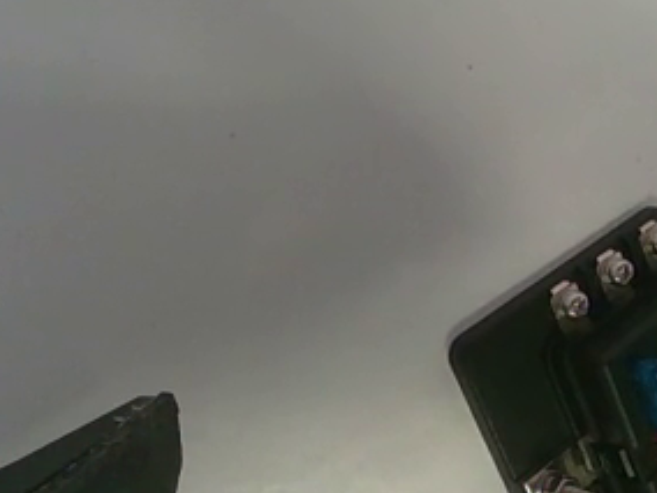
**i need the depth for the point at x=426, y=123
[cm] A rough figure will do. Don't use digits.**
nineteen centimetres

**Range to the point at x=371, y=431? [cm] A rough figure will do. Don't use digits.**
nineteen centimetres

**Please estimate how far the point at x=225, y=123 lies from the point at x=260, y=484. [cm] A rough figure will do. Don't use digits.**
seven centimetres

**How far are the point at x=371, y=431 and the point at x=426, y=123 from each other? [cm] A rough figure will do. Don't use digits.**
seven centimetres

